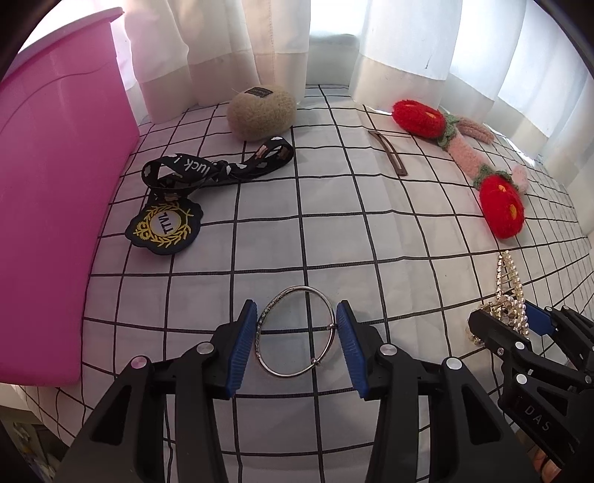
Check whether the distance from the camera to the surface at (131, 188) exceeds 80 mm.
Yes.
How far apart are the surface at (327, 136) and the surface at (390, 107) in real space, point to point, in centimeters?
10.6 cm.
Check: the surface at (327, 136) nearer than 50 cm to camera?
Yes.
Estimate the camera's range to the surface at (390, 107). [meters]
0.225 m.
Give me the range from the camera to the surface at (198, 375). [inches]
2.4 in.
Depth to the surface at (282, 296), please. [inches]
5.4 in.
